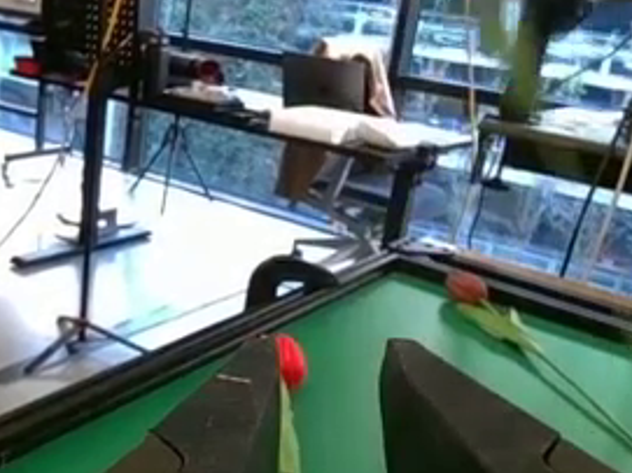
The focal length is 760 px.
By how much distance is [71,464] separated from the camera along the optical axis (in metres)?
0.405

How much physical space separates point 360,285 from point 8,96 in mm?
4173

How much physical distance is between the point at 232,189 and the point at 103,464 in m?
3.233

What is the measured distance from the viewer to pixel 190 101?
249.2 centimetres

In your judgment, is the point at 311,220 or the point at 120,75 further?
the point at 311,220

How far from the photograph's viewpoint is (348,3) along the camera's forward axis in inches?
137.67

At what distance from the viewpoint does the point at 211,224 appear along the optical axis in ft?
11.936

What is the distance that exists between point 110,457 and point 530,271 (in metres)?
0.608

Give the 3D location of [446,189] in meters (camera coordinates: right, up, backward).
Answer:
(0.446, 0.161, -2.655)

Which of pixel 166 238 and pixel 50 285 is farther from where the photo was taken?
pixel 166 238

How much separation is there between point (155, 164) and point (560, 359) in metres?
3.203

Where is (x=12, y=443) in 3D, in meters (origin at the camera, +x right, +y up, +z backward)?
(-0.167, -0.114, -0.402)

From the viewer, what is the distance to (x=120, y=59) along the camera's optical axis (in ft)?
8.161

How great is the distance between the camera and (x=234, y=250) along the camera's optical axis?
3.510m

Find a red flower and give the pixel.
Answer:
(288, 364)

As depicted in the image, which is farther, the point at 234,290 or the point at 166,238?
the point at 166,238

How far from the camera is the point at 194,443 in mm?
70

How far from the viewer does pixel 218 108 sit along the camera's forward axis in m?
2.478
